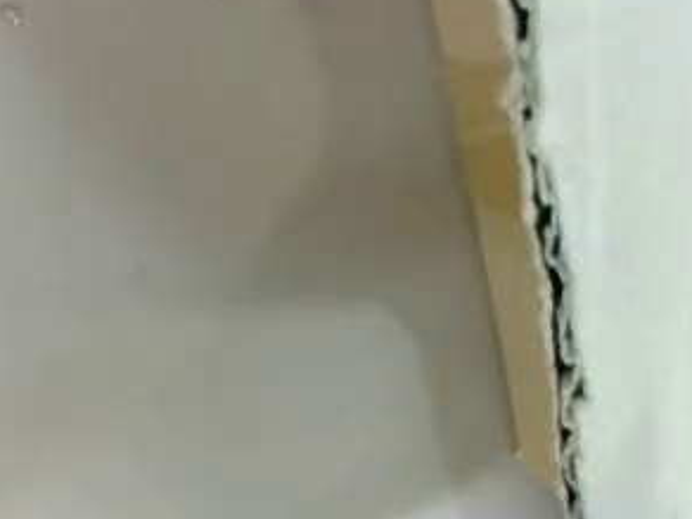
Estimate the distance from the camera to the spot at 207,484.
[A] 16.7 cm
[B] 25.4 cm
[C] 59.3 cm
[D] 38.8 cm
B
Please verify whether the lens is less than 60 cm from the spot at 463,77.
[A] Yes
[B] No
A
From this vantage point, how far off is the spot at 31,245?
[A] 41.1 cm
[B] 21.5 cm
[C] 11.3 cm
B
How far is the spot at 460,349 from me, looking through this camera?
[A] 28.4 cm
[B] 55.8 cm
A
